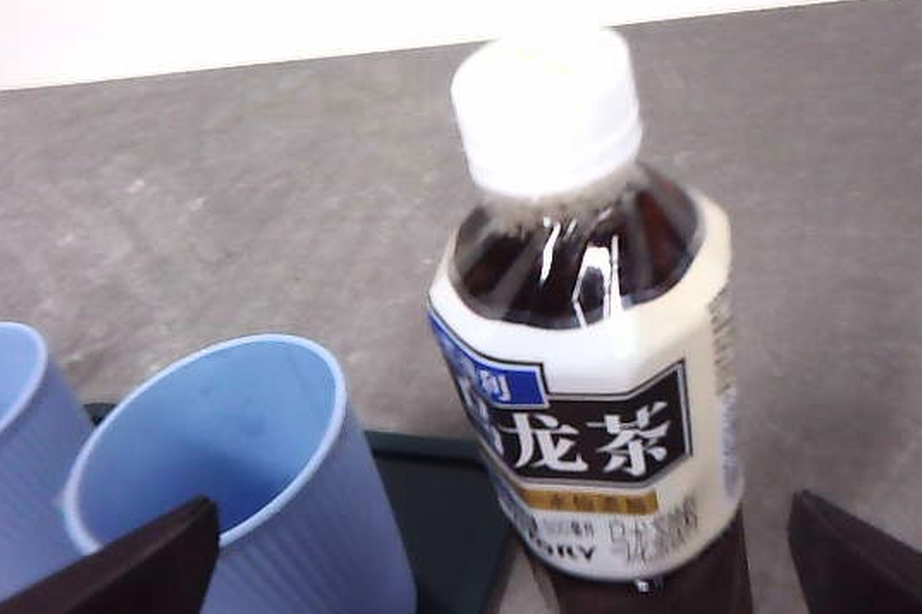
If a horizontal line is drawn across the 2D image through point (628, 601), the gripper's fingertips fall above it.
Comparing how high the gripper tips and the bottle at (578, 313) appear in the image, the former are lower.
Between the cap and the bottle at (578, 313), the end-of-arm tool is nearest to the bottle.
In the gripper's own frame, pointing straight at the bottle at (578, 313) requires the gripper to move up.
